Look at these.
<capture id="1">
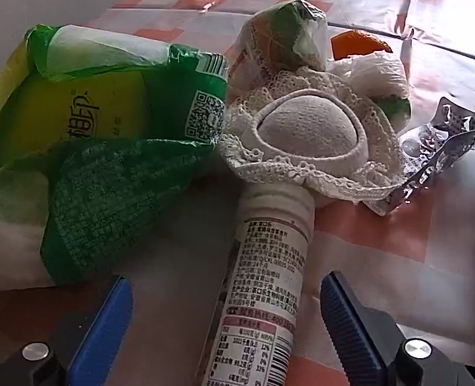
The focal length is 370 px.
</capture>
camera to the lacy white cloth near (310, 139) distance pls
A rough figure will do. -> approximately 14 cm
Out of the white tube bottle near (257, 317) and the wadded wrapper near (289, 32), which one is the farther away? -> the wadded wrapper
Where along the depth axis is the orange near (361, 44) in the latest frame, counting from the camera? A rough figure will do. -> approximately 20 cm
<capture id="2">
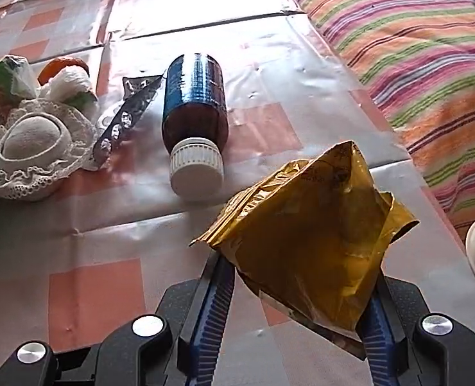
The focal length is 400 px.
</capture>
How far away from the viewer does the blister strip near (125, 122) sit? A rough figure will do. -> approximately 27 cm
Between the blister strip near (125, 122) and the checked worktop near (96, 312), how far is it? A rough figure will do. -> approximately 14 cm
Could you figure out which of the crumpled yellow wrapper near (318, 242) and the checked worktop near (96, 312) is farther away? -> the checked worktop
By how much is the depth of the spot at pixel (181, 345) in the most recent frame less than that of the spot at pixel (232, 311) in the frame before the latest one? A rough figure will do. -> 3 cm
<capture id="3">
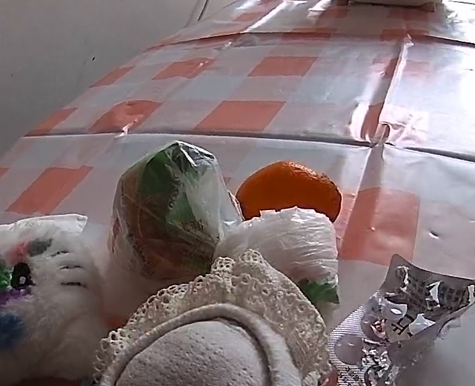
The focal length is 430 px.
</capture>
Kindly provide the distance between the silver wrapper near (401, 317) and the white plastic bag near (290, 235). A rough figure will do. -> approximately 5 cm
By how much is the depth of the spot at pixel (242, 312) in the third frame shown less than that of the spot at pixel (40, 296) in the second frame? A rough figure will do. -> 9 cm
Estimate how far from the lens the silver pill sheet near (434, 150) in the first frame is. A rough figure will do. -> approximately 16 cm
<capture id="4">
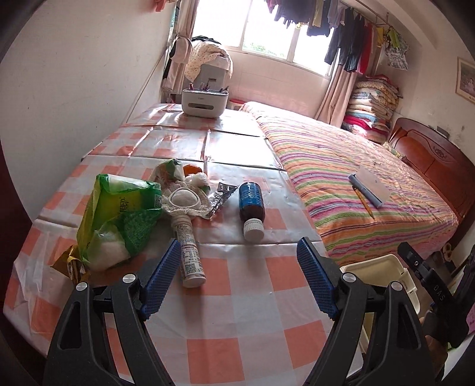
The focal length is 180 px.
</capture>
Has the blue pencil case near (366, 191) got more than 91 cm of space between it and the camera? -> no
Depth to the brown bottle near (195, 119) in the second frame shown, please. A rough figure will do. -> approximately 23 cm
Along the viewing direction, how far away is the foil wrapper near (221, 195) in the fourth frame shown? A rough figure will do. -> approximately 33 cm
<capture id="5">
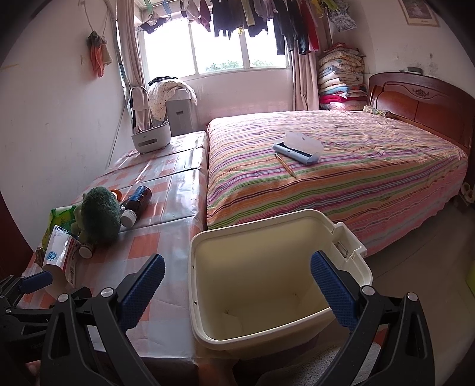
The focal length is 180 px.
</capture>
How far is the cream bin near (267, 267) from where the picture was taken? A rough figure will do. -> approximately 32 cm
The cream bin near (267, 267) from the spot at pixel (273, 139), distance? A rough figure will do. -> approximately 50 cm
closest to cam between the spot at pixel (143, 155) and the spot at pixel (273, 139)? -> the spot at pixel (273, 139)
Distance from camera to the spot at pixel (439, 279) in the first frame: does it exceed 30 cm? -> no
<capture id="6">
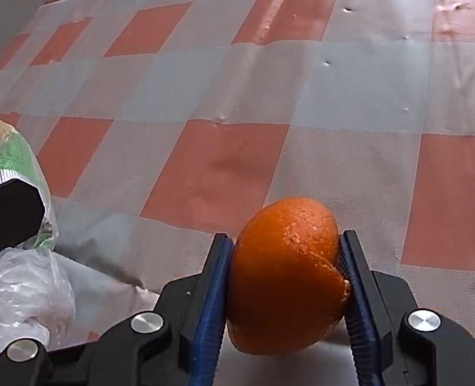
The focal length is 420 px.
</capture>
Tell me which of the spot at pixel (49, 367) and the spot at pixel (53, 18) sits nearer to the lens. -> the spot at pixel (49, 367)
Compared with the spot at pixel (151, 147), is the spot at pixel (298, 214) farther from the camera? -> no
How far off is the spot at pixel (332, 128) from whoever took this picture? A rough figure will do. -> approximately 17 cm
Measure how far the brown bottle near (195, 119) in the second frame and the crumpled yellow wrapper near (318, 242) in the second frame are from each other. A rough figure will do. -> approximately 15 cm
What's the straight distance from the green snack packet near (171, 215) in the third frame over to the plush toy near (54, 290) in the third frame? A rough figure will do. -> approximately 6 cm
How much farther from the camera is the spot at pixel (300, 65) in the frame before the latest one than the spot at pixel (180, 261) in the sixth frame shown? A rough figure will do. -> 189 cm
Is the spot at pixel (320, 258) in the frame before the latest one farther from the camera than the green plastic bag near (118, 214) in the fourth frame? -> no
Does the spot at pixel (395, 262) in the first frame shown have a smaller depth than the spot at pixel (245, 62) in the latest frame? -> yes
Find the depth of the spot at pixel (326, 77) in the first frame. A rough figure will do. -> approximately 17 cm
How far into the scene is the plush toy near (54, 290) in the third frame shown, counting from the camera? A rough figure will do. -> approximately 15 cm
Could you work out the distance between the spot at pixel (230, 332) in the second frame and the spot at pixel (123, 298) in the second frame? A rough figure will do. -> approximately 6 cm
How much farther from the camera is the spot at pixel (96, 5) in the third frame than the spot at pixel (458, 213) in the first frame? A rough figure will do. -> 55 cm
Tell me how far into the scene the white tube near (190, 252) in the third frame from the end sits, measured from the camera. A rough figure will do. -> approximately 21 cm
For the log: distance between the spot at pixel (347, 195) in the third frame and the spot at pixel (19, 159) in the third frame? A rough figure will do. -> approximately 30 cm
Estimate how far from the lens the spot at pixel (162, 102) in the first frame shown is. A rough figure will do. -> approximately 13 cm
